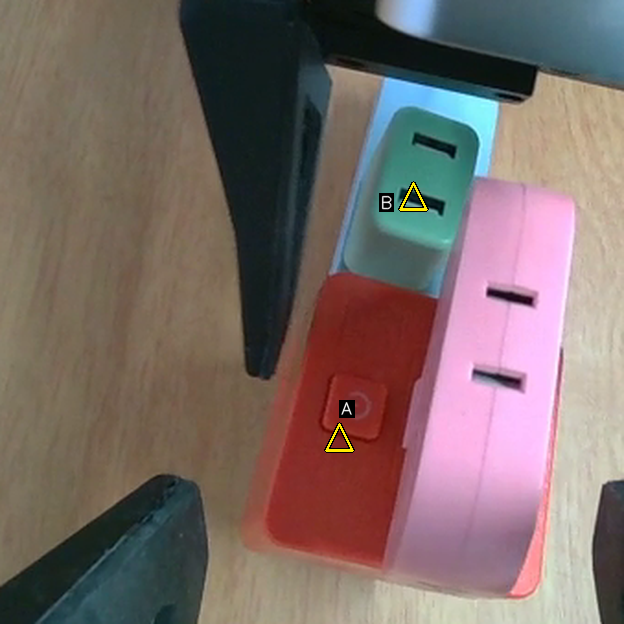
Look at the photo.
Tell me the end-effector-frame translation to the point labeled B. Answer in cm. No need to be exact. Right 0cm, up 1cm, forward 11cm.
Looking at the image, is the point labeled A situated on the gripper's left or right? Left.
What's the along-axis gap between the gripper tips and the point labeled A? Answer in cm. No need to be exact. 5cm.
